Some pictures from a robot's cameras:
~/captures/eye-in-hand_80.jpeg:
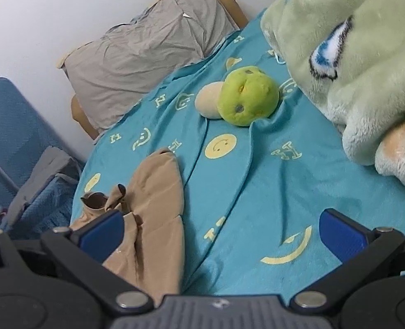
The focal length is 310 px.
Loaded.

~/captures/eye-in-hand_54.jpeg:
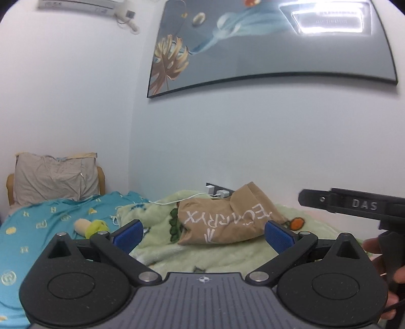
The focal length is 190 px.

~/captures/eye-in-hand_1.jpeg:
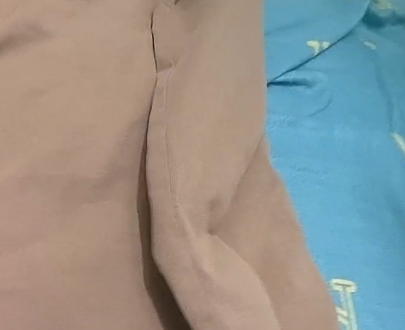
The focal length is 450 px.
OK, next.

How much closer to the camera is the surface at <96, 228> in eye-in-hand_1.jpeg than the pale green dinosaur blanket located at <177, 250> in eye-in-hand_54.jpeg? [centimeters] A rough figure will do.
29cm.

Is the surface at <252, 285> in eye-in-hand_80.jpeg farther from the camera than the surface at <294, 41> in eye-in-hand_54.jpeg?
Nope.

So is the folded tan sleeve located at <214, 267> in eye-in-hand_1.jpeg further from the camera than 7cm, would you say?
Yep.

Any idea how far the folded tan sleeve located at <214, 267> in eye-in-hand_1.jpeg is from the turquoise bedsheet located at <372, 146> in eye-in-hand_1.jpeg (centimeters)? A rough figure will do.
Approximately 21cm.

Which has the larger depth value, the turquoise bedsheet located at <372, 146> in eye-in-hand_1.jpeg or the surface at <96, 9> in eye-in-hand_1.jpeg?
The turquoise bedsheet located at <372, 146> in eye-in-hand_1.jpeg.

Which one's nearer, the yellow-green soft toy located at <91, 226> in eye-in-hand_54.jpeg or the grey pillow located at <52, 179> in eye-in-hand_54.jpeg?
The yellow-green soft toy.

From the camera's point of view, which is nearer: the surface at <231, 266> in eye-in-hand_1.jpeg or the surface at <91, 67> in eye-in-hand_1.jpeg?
The surface at <231, 266> in eye-in-hand_1.jpeg.

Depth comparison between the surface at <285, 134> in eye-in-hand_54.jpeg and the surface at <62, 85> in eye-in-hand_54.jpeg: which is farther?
The surface at <62, 85> in eye-in-hand_54.jpeg.

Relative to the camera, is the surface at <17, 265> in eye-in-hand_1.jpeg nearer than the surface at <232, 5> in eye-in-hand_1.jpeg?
Yep.

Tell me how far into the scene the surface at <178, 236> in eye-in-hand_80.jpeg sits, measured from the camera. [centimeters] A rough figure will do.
Approximately 44cm.

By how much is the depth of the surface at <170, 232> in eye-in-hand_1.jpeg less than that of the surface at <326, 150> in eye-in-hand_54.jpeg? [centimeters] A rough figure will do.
41cm.

